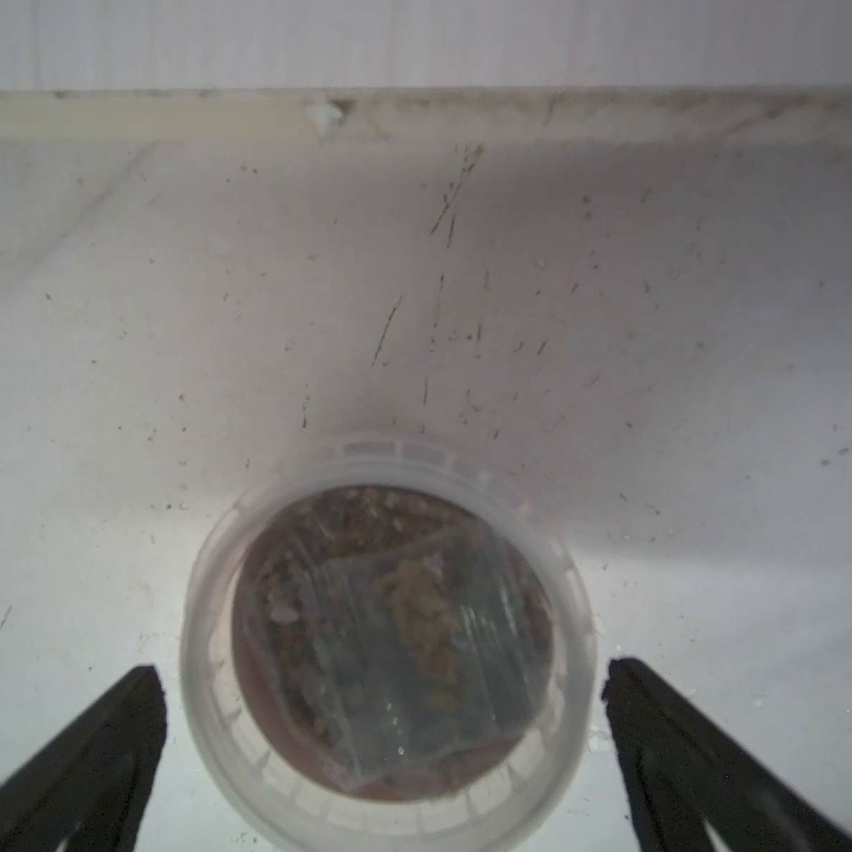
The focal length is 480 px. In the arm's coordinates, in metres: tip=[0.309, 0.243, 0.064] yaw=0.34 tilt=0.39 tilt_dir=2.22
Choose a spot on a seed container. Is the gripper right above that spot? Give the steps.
Seed container: pixel (386, 642)
Going straight down, the gripper lands at: (384, 688)
Error right in the picture ≈ 0.001 m
Error up in the picture ≈ 0.015 m
Picture right, in the arm's axes = (cos(yaw), sin(yaw)) = (cos(0.34), sin(0.34)) = (0.943, 0.333)
Picture up, in the arm's axes = (-sin(yaw), cos(yaw)) = (-0.333, 0.943)
Move = error right · picture right + error up · picture up = 0.001 · (0.943, 0.333) + 0.015 · (-0.333, 0.943) = (-0.004, 0.014) m
Goal = tip + move = (0.309, 0.243) + (-0.004, 0.014) = (0.305, 0.257) m
Length of the move = √((-0.004)² + 0.014²) = 0.015 m
Lined up (within 0.02 m)? 0.015 < 0.02, so yes
